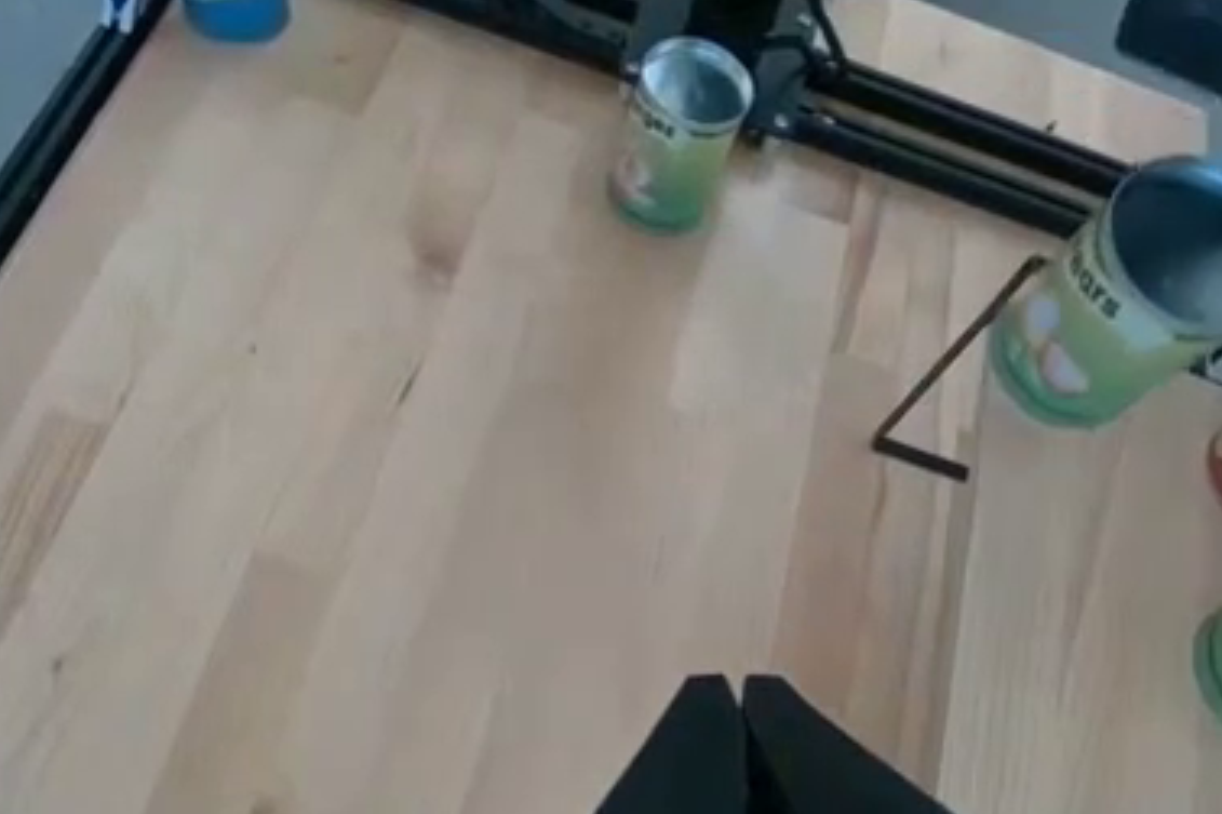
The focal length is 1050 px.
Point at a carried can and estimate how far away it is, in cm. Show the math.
Location: (1155, 287)
Endpoints: (1081, 227), (1181, 371)
Apparent span = √((1181 − 1081)² + (371 − 227)²) = 175 px
Actual span ≈ 7.0 cm
Distance from the camera = focal length × actual span ÷ apparent span = 1050 × 7.0 ÷ 175 = 42.0 cm
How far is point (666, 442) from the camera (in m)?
0.627
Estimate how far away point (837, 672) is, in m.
0.593
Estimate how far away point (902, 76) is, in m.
0.789
